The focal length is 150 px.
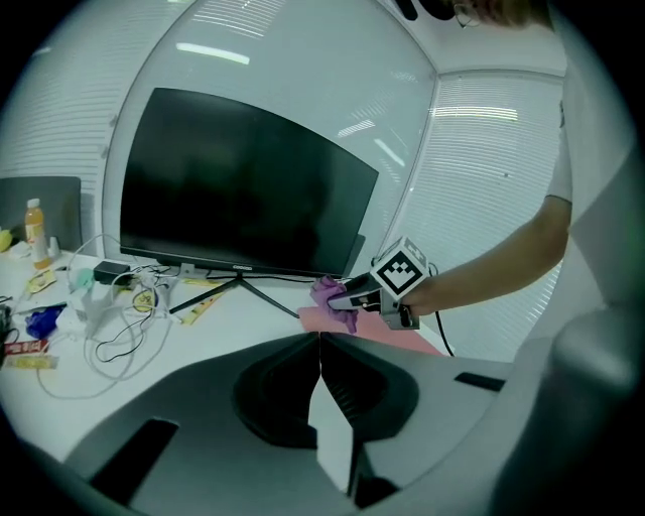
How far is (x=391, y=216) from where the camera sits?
83.0 centimetres

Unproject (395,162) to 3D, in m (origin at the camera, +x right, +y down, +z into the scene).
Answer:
(0.396, -0.505, 0.676)

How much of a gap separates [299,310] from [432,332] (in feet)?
2.069

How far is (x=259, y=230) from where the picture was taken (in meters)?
0.332

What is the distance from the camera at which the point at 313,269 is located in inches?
17.50

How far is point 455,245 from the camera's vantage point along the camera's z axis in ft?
1.924

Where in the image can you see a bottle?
(35, 230)

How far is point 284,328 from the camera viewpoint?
361 millimetres

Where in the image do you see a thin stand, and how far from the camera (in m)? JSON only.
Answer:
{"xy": [264, 297], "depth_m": 0.422}

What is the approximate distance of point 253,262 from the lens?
1.158ft

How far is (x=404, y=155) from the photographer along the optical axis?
0.685 metres

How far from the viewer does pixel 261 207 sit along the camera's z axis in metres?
0.315

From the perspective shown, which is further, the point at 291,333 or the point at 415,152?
the point at 415,152

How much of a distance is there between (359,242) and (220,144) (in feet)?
2.082

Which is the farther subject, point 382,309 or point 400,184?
point 400,184

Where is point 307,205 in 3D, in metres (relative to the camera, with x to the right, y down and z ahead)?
(-0.030, -0.131, 0.361)

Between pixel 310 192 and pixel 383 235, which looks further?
pixel 383 235

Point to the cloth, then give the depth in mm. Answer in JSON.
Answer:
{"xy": [327, 288], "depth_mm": 313}

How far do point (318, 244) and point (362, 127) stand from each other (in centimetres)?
54.9

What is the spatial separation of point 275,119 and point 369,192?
31.8 cm
